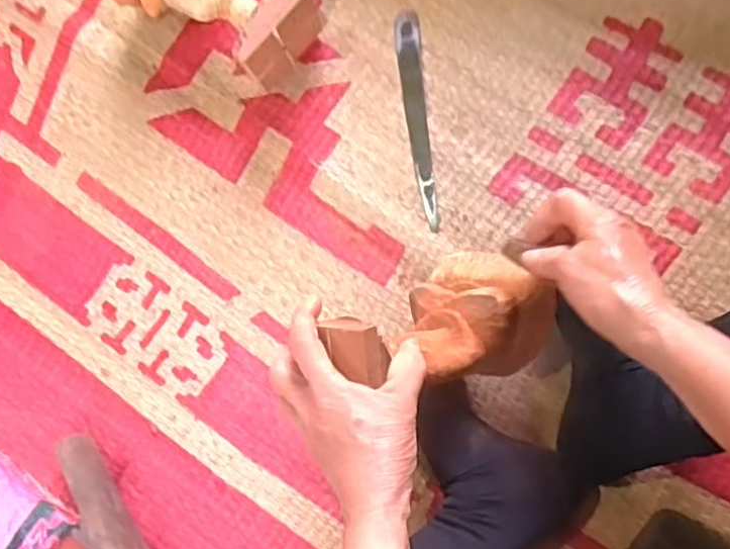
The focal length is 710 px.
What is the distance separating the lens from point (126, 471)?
676mm

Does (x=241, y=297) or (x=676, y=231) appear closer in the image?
(x=676, y=231)

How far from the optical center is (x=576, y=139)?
2.007ft

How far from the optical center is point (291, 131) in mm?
675

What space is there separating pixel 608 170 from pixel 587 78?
0.261ft

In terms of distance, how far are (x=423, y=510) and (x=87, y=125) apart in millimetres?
481

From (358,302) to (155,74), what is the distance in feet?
0.940

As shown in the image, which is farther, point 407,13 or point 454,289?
point 407,13

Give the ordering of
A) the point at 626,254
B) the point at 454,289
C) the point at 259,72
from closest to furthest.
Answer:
the point at 626,254, the point at 454,289, the point at 259,72

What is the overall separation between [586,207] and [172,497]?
1.511 feet

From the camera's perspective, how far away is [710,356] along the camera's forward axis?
0.379 metres

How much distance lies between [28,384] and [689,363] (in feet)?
1.968

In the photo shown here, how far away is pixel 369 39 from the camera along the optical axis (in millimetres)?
667

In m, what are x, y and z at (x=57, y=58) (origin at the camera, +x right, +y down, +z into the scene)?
(-0.289, -0.200, 0.736)

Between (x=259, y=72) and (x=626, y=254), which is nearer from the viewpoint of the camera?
(x=626, y=254)

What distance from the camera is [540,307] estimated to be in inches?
20.84

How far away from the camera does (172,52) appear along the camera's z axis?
71.0cm

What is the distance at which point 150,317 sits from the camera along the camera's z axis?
682 mm

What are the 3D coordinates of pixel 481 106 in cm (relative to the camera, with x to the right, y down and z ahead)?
(10.4, -14.4, 63.9)

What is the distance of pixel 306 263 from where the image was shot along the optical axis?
661 millimetres

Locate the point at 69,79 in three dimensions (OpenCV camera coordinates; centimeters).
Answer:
(-27.7, -17.9, 73.1)

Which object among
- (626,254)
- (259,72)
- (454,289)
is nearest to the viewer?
(626,254)

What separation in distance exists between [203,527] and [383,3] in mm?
502
